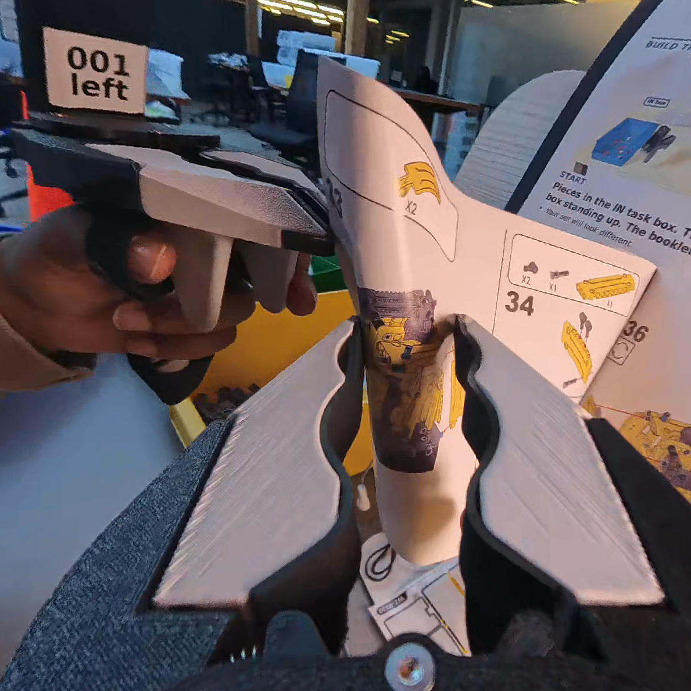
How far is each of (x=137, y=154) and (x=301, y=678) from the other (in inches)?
6.77

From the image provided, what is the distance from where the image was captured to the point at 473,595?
75 millimetres

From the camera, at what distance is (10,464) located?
460mm

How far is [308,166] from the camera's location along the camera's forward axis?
13.722 feet

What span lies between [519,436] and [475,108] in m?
3.76

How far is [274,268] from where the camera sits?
0.20 m

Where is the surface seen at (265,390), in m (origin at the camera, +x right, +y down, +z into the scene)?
(-0.016, 0.010, 0.104)

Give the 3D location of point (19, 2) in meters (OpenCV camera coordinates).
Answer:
(-0.120, -0.130, 0.207)

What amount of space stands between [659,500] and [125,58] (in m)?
0.26

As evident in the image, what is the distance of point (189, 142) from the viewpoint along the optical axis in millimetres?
218

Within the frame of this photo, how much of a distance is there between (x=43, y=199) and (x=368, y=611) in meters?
2.48

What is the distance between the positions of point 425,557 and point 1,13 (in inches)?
96.51

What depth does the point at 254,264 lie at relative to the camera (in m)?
0.21

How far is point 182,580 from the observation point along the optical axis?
0.07 m

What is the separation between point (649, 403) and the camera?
0.18 m

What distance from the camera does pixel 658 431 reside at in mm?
173

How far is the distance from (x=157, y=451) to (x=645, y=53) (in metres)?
0.49

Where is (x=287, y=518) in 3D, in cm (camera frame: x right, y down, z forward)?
(-0.8, 2.7, 7.4)
